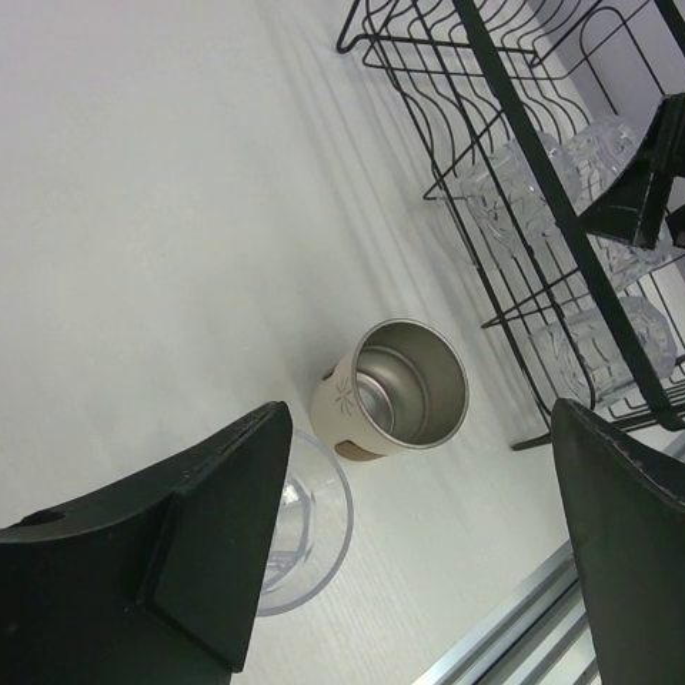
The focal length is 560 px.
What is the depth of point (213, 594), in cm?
9.7
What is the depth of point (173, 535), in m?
0.08
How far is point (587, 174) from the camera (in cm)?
46.0
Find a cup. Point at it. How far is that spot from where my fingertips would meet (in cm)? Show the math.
Where the fingertips would meet: at (418, 415), depth ≈ 14.9 cm
Cup: at (394, 398), depth ≈ 38.0 cm
Ahead = object depth − fingertip depth = 38.0 − 14.9 = 23.1 cm
Right of the fingertips ≈ -1.5 cm
Down from the fingertips ≈ 1.8 cm
Straight-line distance = √(ahead² + right² + down²) = √(23.1² + (-1.5)² + 1.8²) = 23.2 cm
